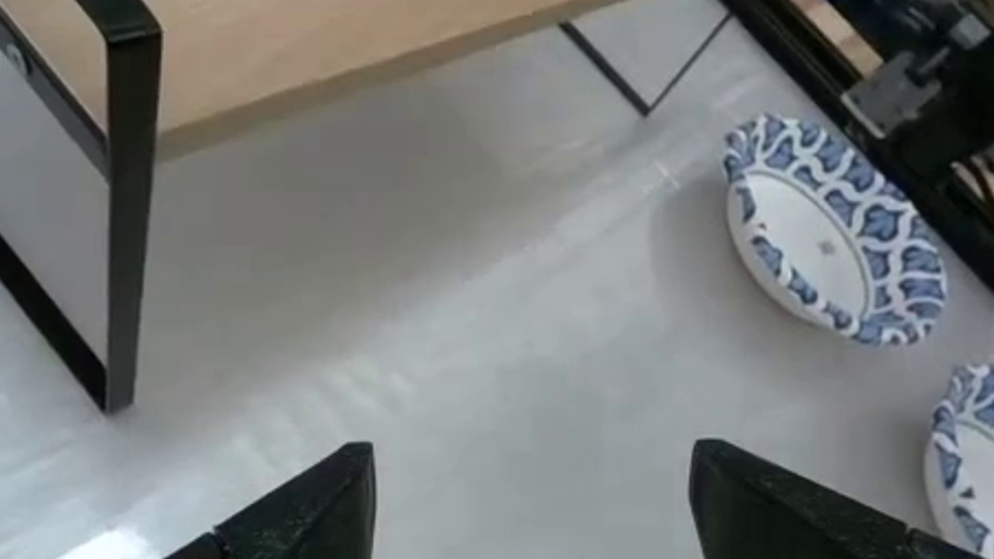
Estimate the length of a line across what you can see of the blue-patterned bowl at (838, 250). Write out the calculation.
True span ≈ 18.6 cm
Edge pixels: (729, 136), (926, 333)
Apparent span = √((926 − 729)² + (333 − 136)²) = 279 px
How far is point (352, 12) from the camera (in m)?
0.212
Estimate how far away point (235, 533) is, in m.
0.074
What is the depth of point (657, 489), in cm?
37.0
